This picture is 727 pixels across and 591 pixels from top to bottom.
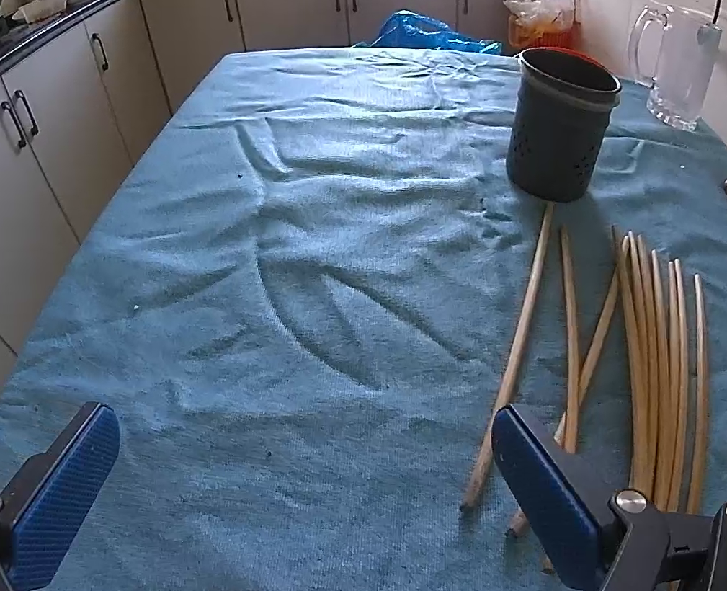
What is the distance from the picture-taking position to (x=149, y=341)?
0.238 m

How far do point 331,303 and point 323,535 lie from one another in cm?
13.3

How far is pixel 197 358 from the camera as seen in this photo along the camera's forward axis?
0.763 ft

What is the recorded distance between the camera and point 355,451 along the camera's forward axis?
20.1 centimetres

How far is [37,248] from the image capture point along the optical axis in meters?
0.868

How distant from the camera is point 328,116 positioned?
1.347 feet

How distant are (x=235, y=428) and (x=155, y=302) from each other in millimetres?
105

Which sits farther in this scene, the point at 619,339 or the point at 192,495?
the point at 619,339

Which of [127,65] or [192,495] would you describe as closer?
[192,495]

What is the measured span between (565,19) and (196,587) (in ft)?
4.576

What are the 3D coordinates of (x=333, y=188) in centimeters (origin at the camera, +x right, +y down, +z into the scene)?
(-2.2, -8.2, 33.1)

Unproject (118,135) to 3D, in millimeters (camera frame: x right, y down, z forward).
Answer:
(-771, -513, 1189)

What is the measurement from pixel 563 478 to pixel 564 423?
14.5cm

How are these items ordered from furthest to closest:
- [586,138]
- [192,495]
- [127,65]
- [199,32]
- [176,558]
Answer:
[199,32]
[127,65]
[586,138]
[192,495]
[176,558]

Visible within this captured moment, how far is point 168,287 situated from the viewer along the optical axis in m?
0.265

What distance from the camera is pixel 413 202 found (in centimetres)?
32.1

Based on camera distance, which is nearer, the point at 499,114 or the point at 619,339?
the point at 619,339

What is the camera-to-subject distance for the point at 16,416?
0.195 metres

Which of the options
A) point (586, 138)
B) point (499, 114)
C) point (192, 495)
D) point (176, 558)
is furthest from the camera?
point (499, 114)

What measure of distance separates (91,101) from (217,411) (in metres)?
1.234

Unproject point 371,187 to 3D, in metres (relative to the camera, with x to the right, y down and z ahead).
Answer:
(0.007, -0.082, 0.333)

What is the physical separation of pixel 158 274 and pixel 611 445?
0.294 meters

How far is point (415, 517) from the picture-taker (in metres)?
0.181
